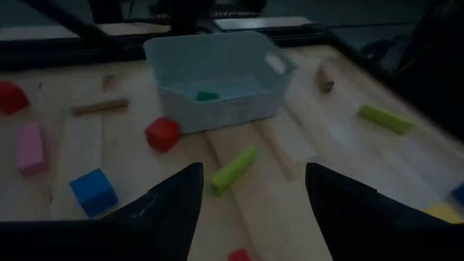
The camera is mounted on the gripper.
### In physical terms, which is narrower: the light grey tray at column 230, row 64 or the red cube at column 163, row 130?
The red cube

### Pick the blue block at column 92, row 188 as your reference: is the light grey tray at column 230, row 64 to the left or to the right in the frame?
Right

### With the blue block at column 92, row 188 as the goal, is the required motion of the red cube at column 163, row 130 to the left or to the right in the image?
Left

